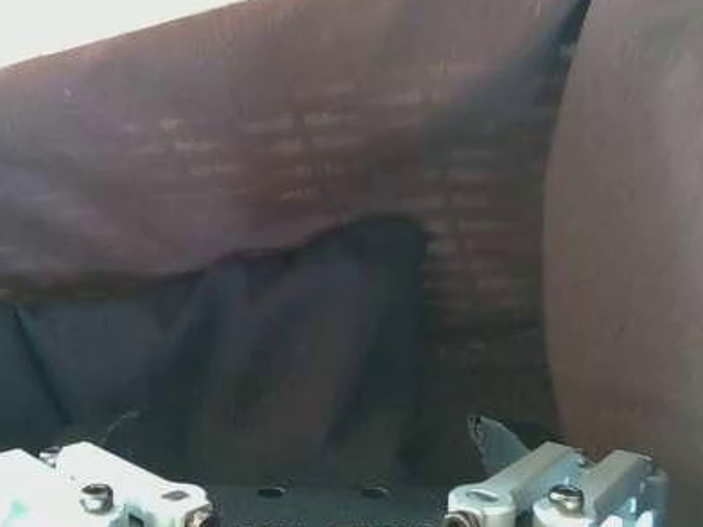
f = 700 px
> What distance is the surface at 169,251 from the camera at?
0.276 m
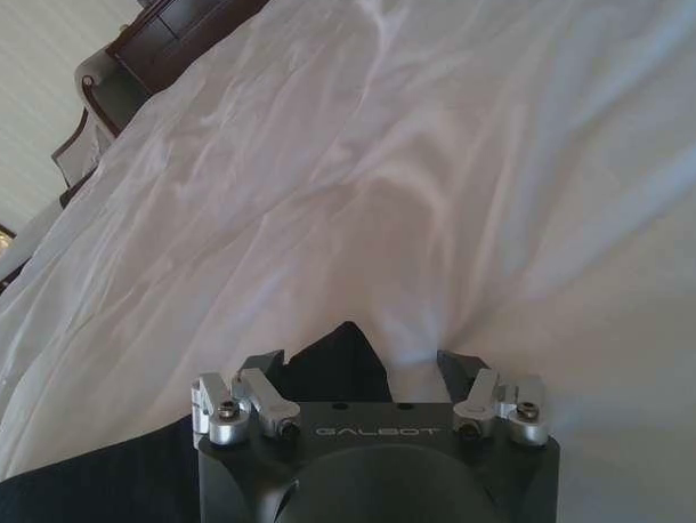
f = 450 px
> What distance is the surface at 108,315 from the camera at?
0.413 m
